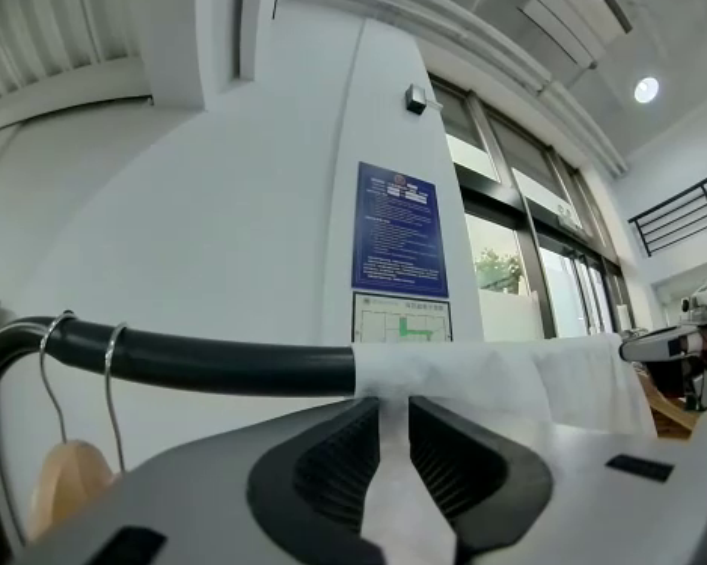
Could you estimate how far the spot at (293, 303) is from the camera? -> Approximately 53.7 cm.
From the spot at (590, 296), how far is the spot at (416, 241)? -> Best guess: 214.5 cm.
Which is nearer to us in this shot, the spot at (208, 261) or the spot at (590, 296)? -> the spot at (208, 261)
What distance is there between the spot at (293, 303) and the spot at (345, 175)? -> I'd say 44.0 cm.
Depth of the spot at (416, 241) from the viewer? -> It's roughly 67.9 cm from the lens.
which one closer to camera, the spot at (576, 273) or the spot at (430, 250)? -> The spot at (430, 250) is the nearer one.
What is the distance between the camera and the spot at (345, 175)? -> Approximately 70.1 cm.
